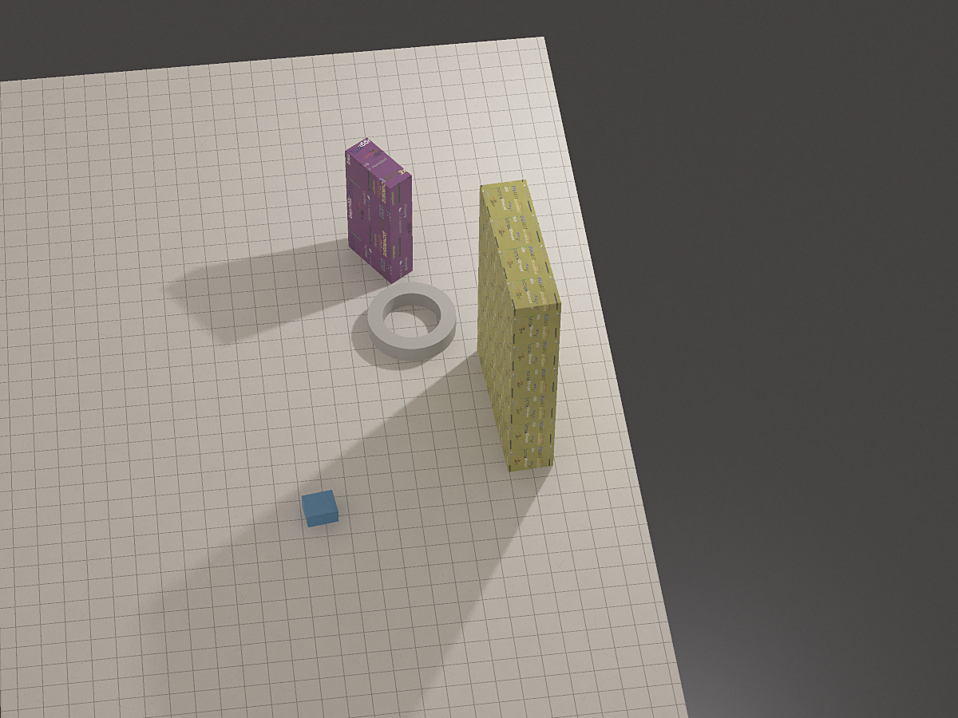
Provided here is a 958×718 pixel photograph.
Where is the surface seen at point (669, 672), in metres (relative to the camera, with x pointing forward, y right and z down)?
(3.246, 0.224, 0.369)

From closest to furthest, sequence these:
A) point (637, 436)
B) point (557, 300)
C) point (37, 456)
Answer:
point (557, 300) < point (37, 456) < point (637, 436)

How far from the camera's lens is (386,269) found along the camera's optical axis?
3620 mm

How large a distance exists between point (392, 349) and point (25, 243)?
1.740ft

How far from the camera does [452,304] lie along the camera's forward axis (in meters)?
3.580

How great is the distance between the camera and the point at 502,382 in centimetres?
337.1

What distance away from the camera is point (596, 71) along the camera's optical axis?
189.07 inches

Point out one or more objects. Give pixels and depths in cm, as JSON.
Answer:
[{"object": "block", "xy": [319, 508], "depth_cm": 336.8}, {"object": "box", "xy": [517, 325], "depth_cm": 322.0}]

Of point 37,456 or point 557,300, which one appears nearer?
point 557,300

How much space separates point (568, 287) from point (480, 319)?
0.194 metres

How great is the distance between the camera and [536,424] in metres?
3.370

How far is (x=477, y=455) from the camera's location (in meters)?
3.452

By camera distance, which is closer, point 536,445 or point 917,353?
point 536,445

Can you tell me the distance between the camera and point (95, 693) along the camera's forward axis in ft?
10.559

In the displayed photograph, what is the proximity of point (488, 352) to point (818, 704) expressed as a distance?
865 mm

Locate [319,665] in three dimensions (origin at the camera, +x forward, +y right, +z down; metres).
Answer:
(3.247, -0.188, 0.361)

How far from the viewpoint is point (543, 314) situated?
3214 mm

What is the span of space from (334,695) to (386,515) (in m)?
0.268
